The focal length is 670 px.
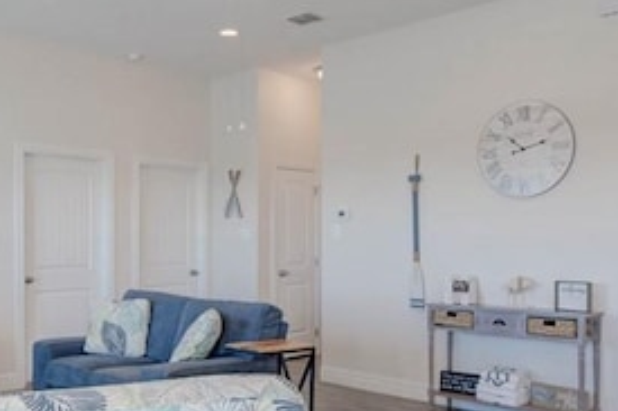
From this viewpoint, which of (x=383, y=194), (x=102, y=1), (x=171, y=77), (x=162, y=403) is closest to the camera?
(x=162, y=403)

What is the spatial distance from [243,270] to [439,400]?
8.22ft

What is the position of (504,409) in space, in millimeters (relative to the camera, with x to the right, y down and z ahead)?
(1326, 1417, 4731)

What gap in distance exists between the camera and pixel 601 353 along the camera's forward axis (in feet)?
15.0

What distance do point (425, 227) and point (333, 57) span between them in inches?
70.7

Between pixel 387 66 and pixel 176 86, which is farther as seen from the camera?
pixel 176 86

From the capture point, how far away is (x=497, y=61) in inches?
203

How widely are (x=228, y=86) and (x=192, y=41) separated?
4.14ft

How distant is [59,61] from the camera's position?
5922 millimetres

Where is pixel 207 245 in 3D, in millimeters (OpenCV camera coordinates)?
(-1107, 443, 7164)

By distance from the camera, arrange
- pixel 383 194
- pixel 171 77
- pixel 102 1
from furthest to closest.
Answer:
pixel 171 77 > pixel 383 194 > pixel 102 1

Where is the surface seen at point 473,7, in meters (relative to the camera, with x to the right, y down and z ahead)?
(1.19, -1.46, 5.28)

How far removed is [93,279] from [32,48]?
7.03 feet

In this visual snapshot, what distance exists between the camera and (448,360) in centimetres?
525

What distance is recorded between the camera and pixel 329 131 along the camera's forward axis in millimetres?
6172

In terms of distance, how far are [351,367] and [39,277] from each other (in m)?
2.87

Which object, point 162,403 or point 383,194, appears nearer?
point 162,403

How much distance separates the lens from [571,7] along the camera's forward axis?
4808mm

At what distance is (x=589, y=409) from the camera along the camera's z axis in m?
4.48

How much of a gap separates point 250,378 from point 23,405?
62 cm

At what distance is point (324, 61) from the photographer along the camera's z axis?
20.4 feet

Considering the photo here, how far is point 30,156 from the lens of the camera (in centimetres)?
573

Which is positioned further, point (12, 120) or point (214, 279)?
point (214, 279)
